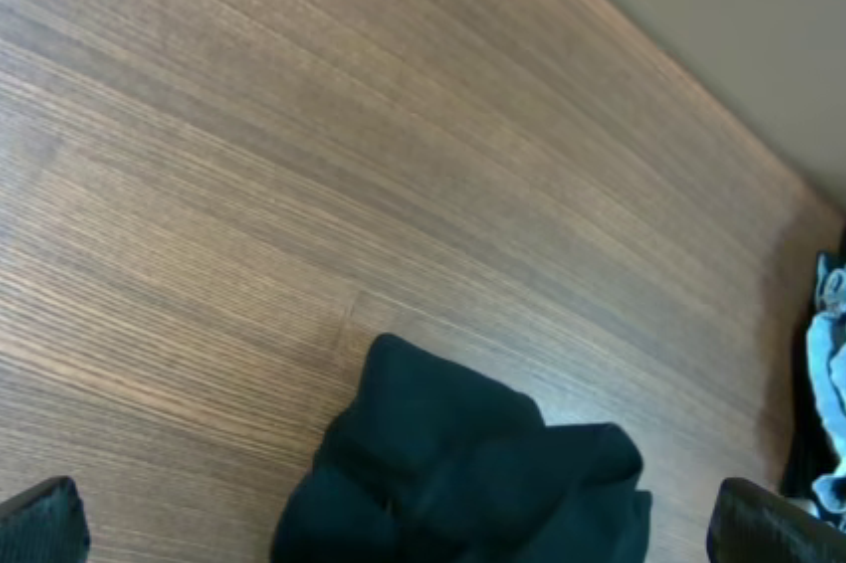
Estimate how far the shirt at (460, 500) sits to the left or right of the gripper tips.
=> Roughly 1.3 in to the right.
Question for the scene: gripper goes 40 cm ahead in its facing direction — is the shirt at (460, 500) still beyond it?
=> no
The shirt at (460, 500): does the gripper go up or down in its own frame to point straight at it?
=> The gripper should go down.
